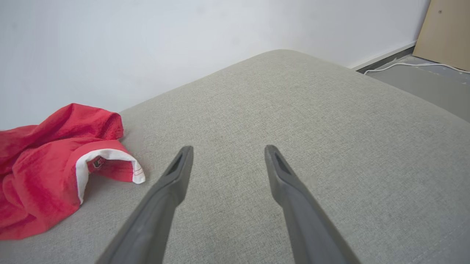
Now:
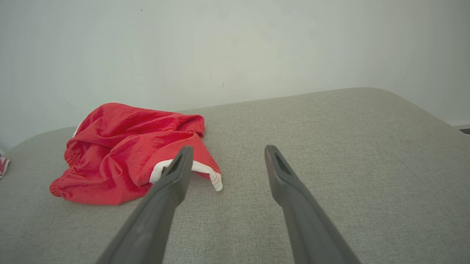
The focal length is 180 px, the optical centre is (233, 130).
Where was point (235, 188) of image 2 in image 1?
[147, 177]
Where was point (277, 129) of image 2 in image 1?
[188, 110]
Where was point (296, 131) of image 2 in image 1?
[205, 106]
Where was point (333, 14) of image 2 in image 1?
out of view
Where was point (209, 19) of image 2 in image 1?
[96, 18]
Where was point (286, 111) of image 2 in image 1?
[197, 91]
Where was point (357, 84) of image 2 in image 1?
[267, 50]
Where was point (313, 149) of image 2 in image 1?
[219, 118]
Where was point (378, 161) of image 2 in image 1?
[272, 110]
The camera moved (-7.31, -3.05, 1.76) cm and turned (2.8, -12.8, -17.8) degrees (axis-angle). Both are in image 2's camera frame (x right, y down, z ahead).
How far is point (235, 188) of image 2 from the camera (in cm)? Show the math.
Match in image 1: (147, 177)
Lens distortion: small
Corrected for the turn = (147, 177) rotated by (-2.8, 12.8, 17.8) degrees = (181, 161)
Parallax in x = 181 - 235 = -54 px
Pixels from centre = 181 - 233 = -52 px
Depth = (focal length * move right - pixels from centre * move ahead) / parallax = (180 * (-7.31) - (-52) * 1.76) / (-54) = (-1315.8 - (-91.52)) / (-54) = -1224.28 / (-54) = 22.7 cm
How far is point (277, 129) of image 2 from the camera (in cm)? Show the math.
Match in image 1: (188, 110)
Lens distortion: small
Corrected for the turn = (188, 110) rotated by (-2.8, 12.8, 17.8) degrees = (235, 113)
Parallax in x = 235 - 277 = -42 px
Pixels from centre = 235 - 233 = 2 px
Depth = (focal length * move right - pixels from centre * move ahead) / parallax = (180 * (-7.31) - 2 * 1.76) / (-42) = (-1315.8 - 3.52) / (-42) = -1319.32 / (-42) = 31.4 cm
